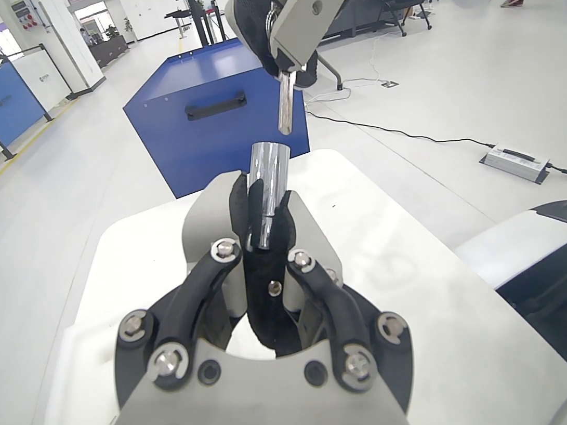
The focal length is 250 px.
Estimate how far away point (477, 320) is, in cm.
27.8
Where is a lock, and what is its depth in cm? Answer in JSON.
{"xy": [270, 178], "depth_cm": 12.1}
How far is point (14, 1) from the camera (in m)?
3.92
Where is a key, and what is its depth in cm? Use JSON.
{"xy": [286, 101], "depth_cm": 13.1}
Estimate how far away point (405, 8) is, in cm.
377.9
